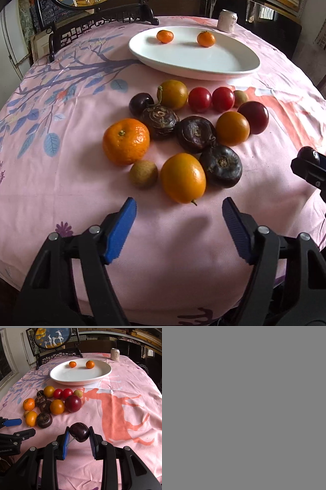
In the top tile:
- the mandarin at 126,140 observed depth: 0.122 m
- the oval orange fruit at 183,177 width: 0.035 m
